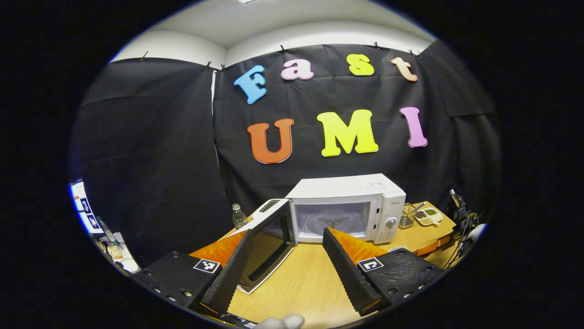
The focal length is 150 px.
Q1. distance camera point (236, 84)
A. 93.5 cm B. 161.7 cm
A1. A. 93.5 cm

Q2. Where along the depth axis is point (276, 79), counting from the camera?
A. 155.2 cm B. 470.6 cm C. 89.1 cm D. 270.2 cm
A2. C. 89.1 cm

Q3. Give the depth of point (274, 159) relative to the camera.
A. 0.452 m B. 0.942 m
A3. B. 0.942 m

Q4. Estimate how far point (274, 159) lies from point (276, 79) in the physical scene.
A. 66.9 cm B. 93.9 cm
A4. A. 66.9 cm

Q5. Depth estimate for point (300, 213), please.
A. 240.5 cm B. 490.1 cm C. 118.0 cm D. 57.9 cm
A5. D. 57.9 cm

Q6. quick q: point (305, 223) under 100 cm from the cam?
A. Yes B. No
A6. A. Yes

